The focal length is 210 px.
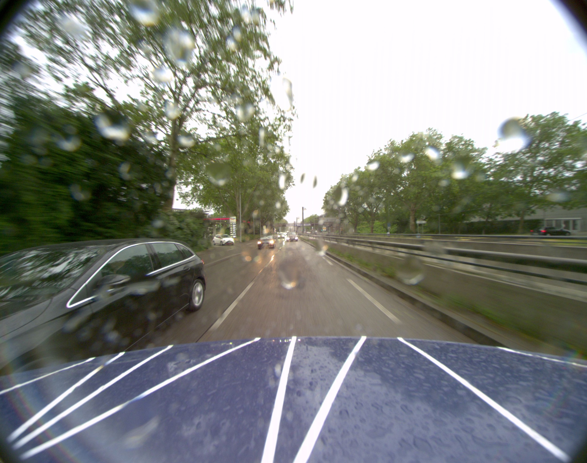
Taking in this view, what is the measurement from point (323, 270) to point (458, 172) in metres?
37.2

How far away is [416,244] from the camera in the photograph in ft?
57.4

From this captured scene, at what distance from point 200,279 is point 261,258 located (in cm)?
941

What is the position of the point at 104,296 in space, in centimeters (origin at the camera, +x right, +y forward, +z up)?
(-199, 216, -66)

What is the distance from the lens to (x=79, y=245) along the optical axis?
902 cm

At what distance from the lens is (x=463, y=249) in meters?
12.7

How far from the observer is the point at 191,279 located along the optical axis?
4079 millimetres

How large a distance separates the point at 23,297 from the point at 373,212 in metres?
66.4

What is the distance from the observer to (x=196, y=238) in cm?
1853

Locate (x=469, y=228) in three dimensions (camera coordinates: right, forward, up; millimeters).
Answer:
(40955, 48404, 1172)

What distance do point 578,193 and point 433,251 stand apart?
32791 millimetres

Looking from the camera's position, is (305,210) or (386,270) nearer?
(386,270)

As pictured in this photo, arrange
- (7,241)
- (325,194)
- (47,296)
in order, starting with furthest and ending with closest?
(325,194)
(7,241)
(47,296)

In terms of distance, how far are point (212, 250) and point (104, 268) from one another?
18.2 meters

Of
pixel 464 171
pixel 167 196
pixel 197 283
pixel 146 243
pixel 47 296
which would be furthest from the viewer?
pixel 464 171

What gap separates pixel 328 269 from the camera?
29.6 ft

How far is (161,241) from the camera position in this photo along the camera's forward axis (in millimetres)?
13810

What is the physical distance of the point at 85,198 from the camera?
9082 millimetres

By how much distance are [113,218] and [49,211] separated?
222 cm

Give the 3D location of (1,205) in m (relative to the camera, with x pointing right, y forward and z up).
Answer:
(-10.58, 7.44, 1.01)

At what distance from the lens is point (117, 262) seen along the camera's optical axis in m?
2.68

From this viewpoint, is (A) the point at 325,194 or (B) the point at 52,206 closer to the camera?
(B) the point at 52,206

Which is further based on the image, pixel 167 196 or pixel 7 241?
pixel 167 196
